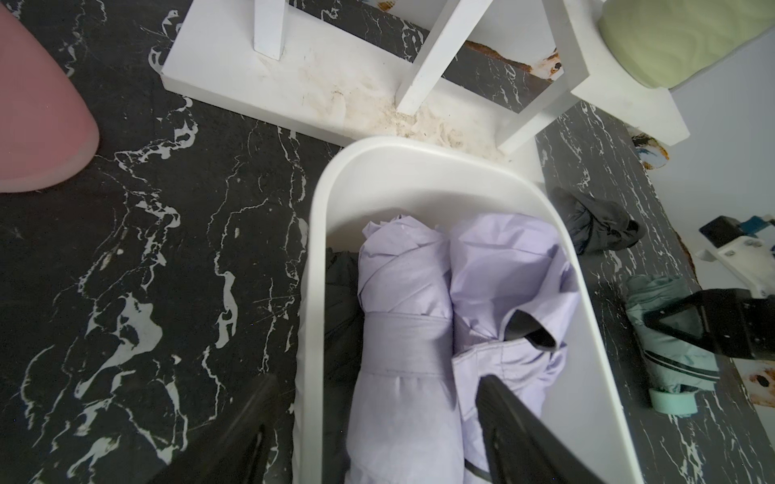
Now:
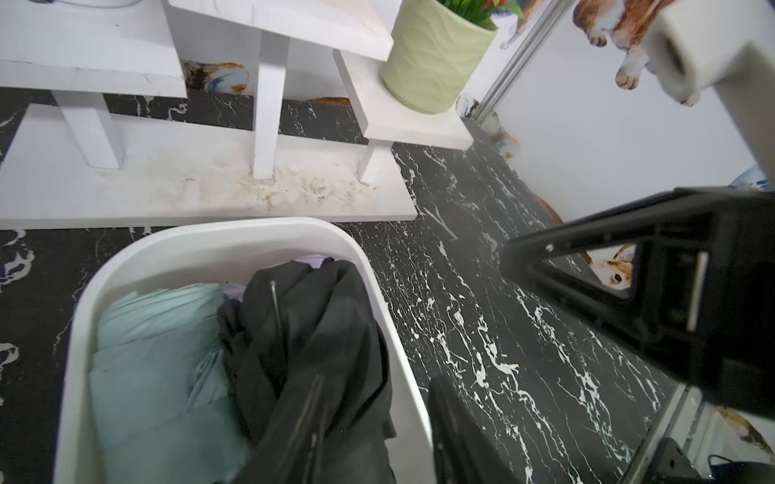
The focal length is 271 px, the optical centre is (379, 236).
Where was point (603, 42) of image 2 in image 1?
out of view
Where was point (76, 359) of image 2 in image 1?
[314, 260]
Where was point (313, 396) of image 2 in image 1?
on the gripper
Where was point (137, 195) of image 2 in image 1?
[291, 94]
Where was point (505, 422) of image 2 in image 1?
hidden
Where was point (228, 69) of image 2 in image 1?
out of view
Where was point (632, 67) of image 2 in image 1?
out of view
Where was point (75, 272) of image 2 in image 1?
[229, 157]
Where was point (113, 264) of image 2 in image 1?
[340, 161]
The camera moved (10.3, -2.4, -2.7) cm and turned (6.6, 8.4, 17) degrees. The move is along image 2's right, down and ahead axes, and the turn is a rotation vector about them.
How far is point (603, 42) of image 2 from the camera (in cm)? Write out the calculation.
Match in image 1: out of view, so can't triangulate
Depth by eye: about 56.5 cm
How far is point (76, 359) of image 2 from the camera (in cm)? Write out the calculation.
Match in image 1: (314, 260)
Lens distortion: small
Corrected for the turn = (314, 260) rotated by (-6.6, -8.4, -17) degrees = (284, 319)
Parallax in x = 284 - 76 = 208 px
Pixels from centre = 284 - 379 = -95 px
Depth = (focal length * move right - pixels from centre * move ahead) / parallax = (271 * 10.3 - (-95) * (-2.7)) / 208 = (2791.3 - 256.5) / 208 = 2534.8 / 208 = 12.2 cm
